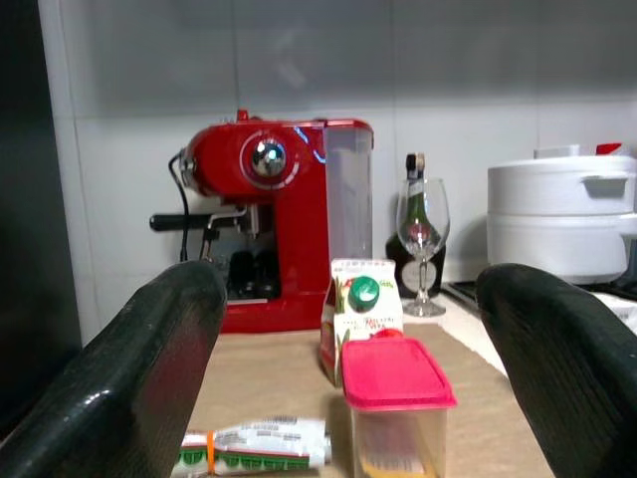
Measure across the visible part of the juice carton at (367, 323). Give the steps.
Physical size ≈ 8.3 cm
Edges: (321, 321), (403, 326)
Size in the image = sqrt((403 - 321)^2 + (326 - 321)^2) = 82 px
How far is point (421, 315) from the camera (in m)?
0.572
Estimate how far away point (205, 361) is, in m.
0.087
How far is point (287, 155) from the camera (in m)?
0.504
